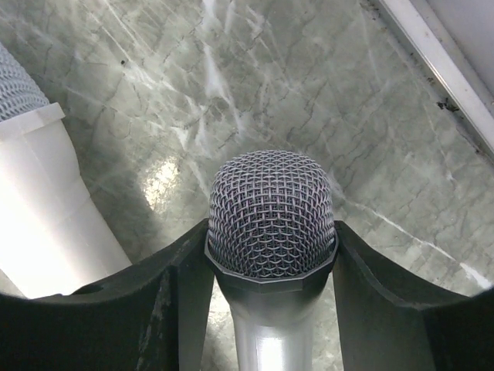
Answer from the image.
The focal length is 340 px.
* **finger-to-white microphone at (x=27, y=216) gap:** 8.8cm.
